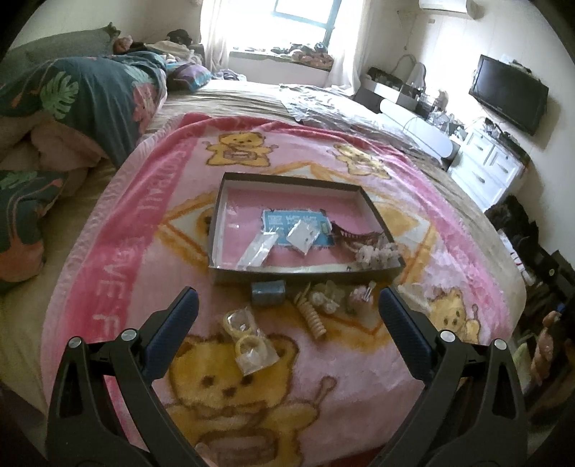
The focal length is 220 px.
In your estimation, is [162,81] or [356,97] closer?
[162,81]

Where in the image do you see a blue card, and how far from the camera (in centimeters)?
[275, 221], 38.9 centimeters

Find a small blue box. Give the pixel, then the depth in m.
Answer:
(268, 293), 0.256 m

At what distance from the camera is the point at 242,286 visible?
11.32 inches

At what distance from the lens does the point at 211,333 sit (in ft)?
0.751

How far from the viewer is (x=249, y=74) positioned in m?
2.222

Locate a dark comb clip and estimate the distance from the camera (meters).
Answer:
(354, 235), 0.371 meters

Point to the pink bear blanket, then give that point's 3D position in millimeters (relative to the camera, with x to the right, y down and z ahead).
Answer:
[119,230], at (-291, 2, 304)

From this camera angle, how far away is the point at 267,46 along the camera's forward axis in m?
2.142

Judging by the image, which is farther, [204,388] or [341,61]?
[341,61]

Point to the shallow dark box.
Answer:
[221,201]

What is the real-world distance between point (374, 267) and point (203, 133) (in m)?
0.585

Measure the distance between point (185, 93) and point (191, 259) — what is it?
1103 mm

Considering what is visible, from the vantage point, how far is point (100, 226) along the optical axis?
294 mm

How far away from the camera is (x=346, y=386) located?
0.208 meters

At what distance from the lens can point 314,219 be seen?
410mm

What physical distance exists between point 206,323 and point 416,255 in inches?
16.08

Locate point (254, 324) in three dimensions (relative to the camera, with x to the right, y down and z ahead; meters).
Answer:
(-0.039, 0.112, 0.243)

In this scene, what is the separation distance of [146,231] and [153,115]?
0.347 metres

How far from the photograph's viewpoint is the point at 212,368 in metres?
0.198

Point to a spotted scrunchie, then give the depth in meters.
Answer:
[377,255], 0.316 meters

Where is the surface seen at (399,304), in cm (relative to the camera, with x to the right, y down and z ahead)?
(5.2, 3.5, 9.0)

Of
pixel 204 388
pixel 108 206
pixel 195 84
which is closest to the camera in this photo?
pixel 204 388
